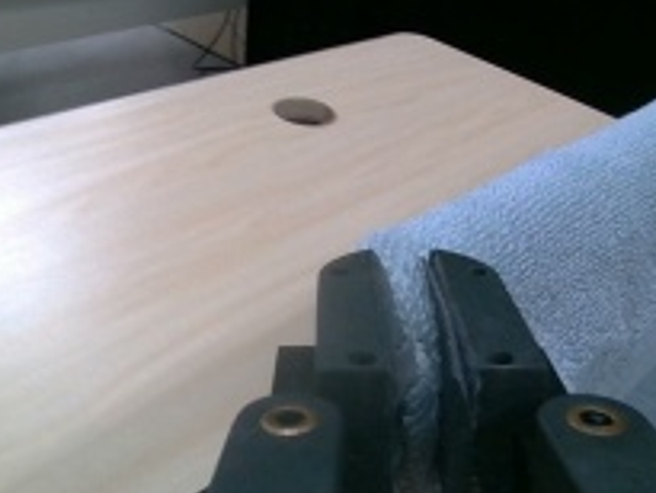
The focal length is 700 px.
> Depth to the point at [440, 120], please.
About 57.5 centimetres
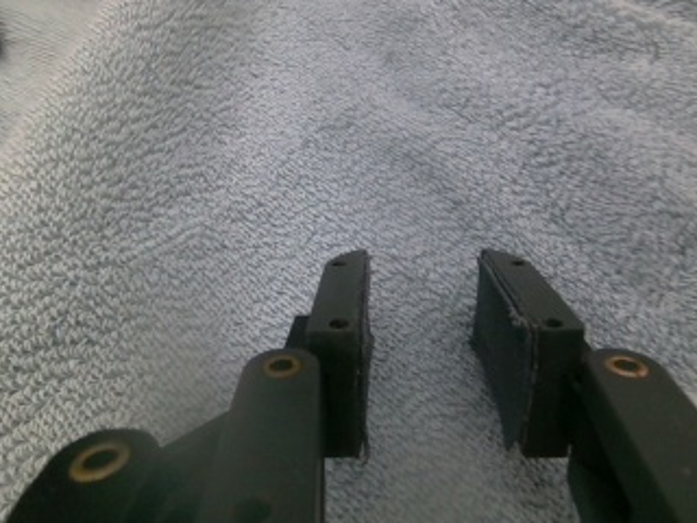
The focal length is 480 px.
> Depth to the towel at pixel [467, 131], please.
About 15.4 centimetres
